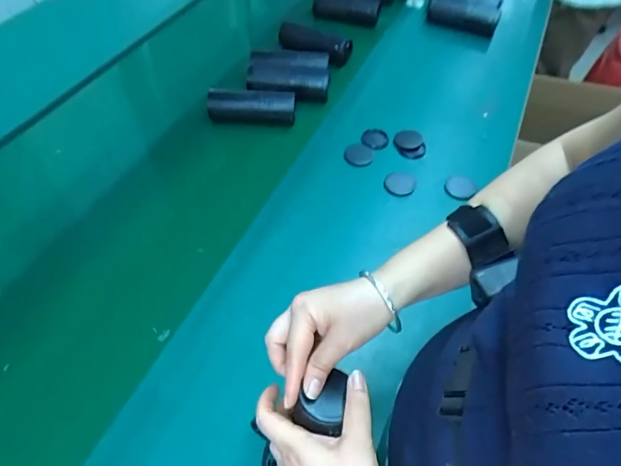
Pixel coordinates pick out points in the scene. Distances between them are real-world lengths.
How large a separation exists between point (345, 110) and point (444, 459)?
0.760m

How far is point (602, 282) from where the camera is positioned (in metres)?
0.179

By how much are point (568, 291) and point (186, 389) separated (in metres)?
0.492

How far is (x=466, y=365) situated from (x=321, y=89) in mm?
701

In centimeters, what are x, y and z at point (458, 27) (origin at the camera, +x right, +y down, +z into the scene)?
(38.8, -53.9, 113.2)

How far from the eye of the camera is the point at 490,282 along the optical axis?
0.340 m

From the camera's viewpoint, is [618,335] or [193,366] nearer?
[618,335]

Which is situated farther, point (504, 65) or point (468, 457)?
point (504, 65)

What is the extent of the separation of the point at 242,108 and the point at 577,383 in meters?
0.757

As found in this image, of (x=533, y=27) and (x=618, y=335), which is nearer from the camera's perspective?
(x=618, y=335)

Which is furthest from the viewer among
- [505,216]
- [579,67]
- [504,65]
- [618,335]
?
[579,67]

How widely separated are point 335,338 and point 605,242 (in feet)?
0.684

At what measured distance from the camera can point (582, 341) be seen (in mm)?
172

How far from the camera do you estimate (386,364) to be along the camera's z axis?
529mm

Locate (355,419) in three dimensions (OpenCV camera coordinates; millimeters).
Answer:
(35, 145, 335)

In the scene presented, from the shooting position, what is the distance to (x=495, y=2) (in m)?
1.138

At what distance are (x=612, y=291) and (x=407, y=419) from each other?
23.5 centimetres

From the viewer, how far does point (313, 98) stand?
0.881m

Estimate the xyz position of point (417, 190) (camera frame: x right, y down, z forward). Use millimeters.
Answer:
(182, -73, 732)

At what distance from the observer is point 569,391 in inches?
6.38

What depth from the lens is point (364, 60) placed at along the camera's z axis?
3.265 feet

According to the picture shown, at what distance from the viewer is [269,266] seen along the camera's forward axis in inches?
27.04

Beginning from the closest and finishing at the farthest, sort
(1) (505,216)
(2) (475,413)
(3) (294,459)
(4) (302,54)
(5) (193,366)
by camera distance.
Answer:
(2) (475,413), (3) (294,459), (1) (505,216), (5) (193,366), (4) (302,54)
